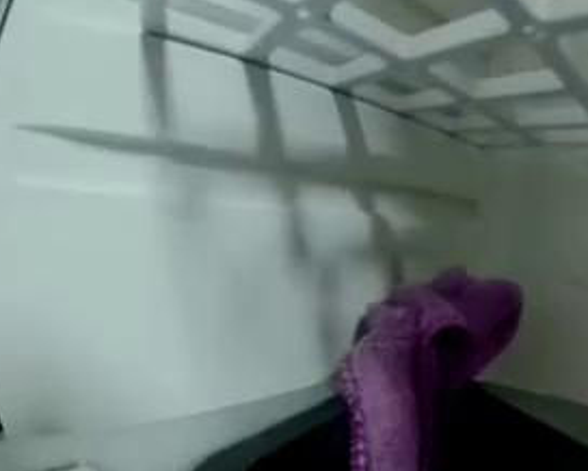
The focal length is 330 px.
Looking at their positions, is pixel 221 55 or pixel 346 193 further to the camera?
pixel 346 193

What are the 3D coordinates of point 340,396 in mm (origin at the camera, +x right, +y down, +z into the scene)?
(10, 43, 83)

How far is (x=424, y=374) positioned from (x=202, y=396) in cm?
6.7

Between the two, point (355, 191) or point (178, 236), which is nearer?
point (178, 236)

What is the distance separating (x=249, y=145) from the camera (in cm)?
9.5

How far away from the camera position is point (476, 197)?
0.468ft

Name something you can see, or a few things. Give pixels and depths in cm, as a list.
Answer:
- fridge (156, 204): 8.8 cm
- purple cloth (448, 310): 8.1 cm

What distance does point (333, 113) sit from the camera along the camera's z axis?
0.342ft

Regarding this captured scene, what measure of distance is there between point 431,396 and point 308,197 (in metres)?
0.069

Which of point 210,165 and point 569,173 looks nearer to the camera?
point 210,165

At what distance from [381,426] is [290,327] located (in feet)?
0.147

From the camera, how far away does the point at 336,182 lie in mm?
109

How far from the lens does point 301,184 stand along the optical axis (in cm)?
10.4

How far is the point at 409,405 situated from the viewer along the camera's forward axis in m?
0.075

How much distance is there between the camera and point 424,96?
3.99 inches

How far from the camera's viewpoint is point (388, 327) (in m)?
0.087

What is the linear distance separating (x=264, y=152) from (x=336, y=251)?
1.60 inches

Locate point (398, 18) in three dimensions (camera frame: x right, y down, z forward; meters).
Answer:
(0.035, -0.085, 0.108)
